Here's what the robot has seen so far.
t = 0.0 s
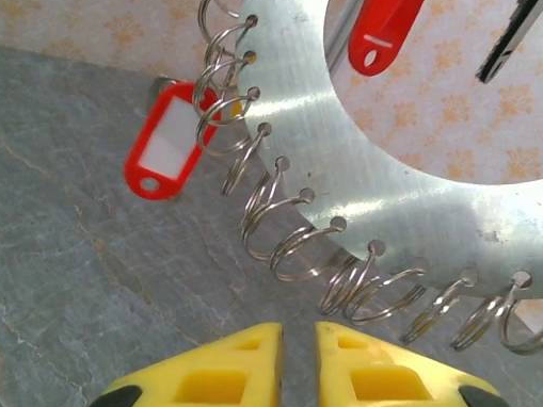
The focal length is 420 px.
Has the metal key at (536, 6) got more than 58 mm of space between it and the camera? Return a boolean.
true
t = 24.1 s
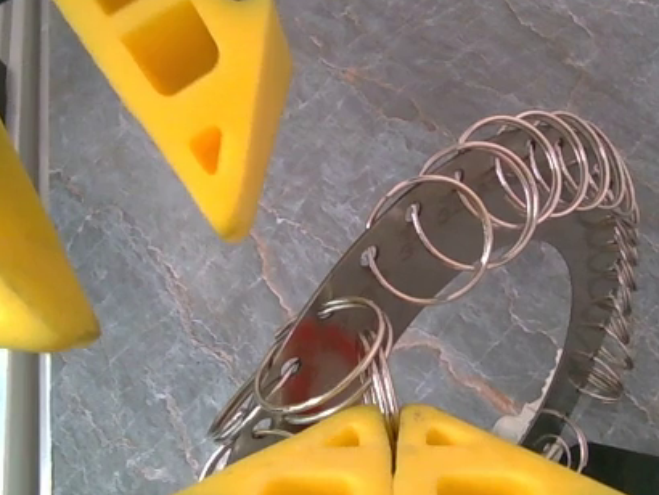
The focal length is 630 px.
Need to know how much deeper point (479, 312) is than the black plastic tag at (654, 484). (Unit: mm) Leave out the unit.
61
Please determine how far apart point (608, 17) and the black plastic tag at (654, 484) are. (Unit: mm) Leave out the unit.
231
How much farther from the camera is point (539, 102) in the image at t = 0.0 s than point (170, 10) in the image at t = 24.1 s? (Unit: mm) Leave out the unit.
472
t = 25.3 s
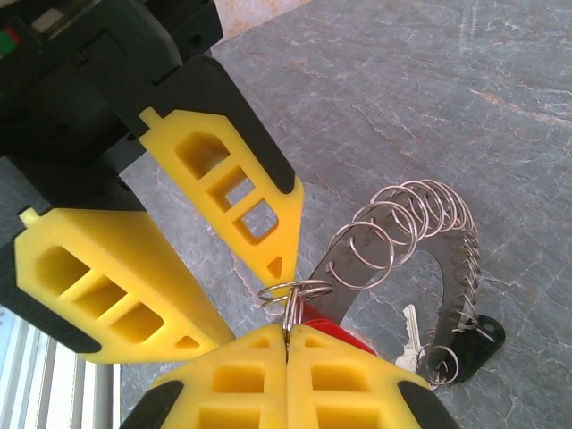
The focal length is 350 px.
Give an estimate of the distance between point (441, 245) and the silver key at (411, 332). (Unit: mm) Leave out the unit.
89
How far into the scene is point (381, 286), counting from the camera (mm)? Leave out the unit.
250
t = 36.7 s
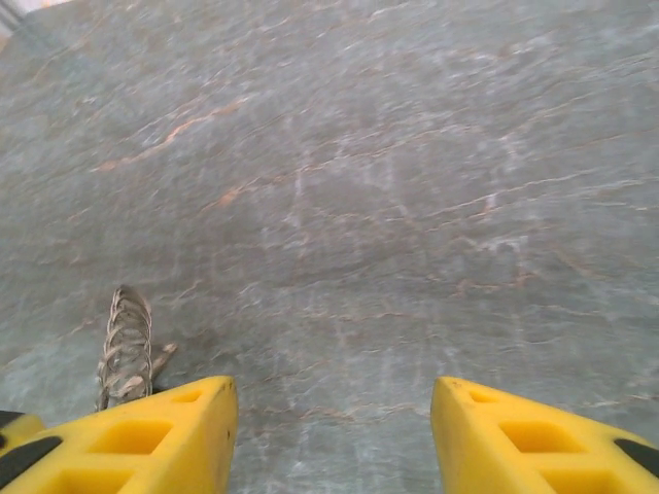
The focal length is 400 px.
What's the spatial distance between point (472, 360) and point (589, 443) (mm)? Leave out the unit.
156
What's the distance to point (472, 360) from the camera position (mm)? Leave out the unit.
212
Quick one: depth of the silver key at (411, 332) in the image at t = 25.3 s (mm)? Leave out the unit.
222
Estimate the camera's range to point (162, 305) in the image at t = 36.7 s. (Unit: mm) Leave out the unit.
300
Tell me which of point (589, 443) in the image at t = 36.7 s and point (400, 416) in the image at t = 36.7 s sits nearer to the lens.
point (589, 443) in the image at t = 36.7 s
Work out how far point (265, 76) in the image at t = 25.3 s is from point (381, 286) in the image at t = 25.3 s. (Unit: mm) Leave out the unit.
338
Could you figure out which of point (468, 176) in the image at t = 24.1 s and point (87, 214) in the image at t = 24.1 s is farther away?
point (87, 214) in the image at t = 24.1 s
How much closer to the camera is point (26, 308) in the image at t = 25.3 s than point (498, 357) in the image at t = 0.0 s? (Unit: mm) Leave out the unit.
395
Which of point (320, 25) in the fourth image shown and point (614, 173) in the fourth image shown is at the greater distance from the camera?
point (320, 25) in the fourth image shown
